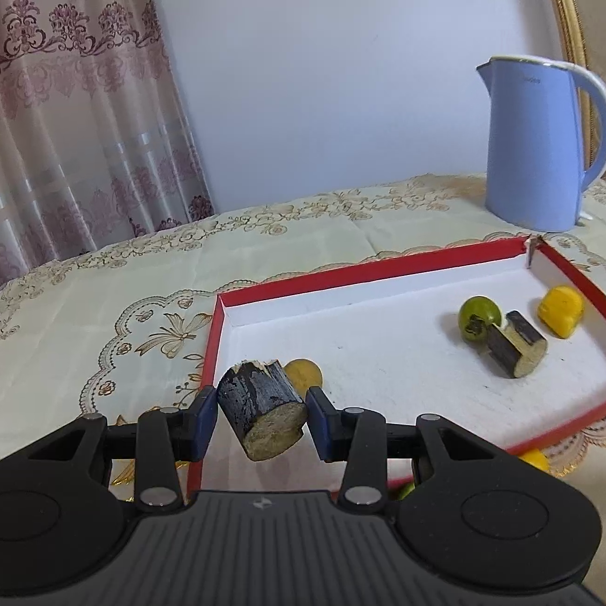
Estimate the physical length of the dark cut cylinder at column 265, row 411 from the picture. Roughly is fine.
Approximately 4 cm.
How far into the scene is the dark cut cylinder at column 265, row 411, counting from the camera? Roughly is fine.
Approximately 13 cm.
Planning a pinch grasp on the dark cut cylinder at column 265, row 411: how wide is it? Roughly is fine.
Approximately 3 cm.
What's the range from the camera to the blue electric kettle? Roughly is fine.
Approximately 32 cm.
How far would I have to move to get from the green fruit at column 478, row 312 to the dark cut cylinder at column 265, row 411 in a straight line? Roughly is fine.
Approximately 18 cm.
